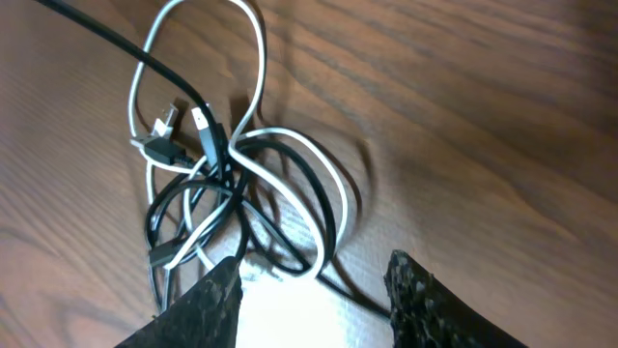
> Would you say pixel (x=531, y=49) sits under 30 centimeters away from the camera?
Yes.
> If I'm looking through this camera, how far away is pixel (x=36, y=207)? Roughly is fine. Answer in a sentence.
Measured from the camera, pixel (x=36, y=207) is 25 centimeters away.
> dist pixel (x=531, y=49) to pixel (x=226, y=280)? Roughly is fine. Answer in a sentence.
distance from pixel (x=531, y=49) to pixel (x=226, y=280) is roughly 17 centimeters
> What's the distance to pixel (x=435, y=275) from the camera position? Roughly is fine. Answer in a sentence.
In this image, the depth of pixel (x=435, y=275) is roughly 16 centimeters.
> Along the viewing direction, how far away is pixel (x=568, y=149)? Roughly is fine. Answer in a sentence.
The distance from the camera to pixel (x=568, y=149) is 15 centimeters.
